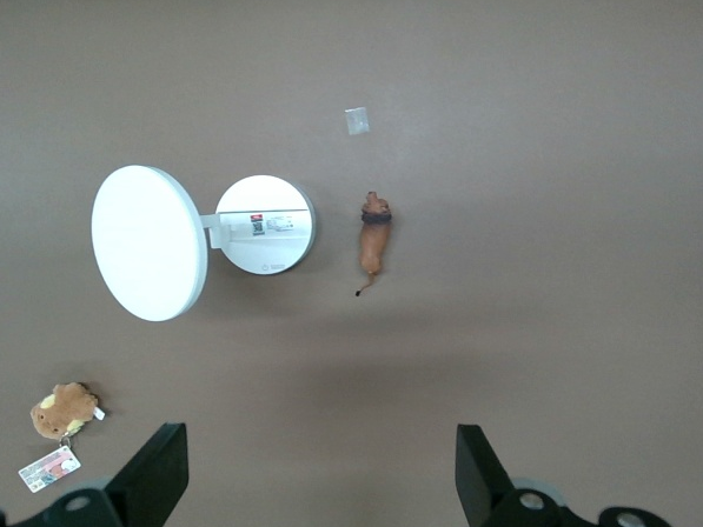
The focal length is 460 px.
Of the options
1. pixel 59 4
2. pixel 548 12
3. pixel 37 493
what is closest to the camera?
pixel 548 12

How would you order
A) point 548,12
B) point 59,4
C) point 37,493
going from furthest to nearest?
point 37,493, point 59,4, point 548,12

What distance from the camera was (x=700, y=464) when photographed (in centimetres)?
56.2

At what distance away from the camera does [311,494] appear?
23.92 inches

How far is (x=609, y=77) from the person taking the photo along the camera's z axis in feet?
1.699

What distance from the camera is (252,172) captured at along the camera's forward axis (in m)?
0.563

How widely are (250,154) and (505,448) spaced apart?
0.491m

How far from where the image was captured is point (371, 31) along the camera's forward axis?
532 mm

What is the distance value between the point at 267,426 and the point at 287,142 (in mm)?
367

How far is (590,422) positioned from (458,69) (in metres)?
0.462

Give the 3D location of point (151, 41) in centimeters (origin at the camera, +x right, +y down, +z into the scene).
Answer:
(-24.5, -27.1, 55.3)

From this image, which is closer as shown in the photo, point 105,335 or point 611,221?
point 611,221

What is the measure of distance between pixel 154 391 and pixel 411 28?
0.561 meters

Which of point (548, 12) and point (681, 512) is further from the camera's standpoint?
point (681, 512)

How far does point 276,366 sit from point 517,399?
1.013 feet

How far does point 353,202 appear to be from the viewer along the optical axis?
558 millimetres

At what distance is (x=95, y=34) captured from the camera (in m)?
0.558

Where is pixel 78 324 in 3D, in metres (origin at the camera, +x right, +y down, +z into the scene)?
(-0.365, 0.081, 0.606)

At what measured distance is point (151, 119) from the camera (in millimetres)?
565

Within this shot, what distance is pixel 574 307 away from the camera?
0.552 meters

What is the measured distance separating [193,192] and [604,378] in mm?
561

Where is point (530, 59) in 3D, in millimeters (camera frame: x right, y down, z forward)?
(207, -236, 522)
